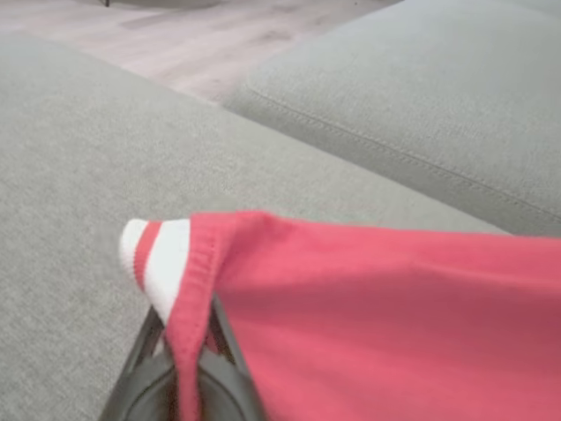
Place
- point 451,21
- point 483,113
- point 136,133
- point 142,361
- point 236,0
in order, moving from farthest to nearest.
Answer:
point 236,0, point 451,21, point 483,113, point 136,133, point 142,361

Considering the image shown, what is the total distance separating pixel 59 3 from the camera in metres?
1.76

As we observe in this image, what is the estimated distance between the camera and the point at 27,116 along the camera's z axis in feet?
0.90

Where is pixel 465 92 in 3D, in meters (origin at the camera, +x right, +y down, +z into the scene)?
(0.201, -0.130, 0.563)

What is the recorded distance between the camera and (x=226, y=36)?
1.84 metres

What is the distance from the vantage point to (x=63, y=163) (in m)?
0.24

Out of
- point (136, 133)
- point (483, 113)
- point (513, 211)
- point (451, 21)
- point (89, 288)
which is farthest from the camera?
point (451, 21)

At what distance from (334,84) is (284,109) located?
0.219ft

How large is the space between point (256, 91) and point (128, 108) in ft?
0.77

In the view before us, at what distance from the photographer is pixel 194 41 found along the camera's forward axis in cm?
170.8

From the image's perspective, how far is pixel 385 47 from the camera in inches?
26.25

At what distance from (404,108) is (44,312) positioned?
1.476 feet

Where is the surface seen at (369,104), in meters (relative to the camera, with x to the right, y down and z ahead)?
(0.091, -0.112, 0.518)

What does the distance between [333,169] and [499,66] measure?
0.46 m

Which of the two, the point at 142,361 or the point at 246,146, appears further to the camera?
the point at 246,146

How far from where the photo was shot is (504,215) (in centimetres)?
45.7

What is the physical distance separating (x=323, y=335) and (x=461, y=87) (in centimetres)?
51.4

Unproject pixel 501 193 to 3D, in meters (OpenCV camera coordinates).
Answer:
(0.201, -0.013, 0.463)

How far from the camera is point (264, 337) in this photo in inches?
4.77

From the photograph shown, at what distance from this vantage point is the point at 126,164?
0.830 feet

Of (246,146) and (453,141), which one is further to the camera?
(453,141)

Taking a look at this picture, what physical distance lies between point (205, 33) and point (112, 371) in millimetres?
1849

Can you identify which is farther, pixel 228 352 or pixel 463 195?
pixel 463 195
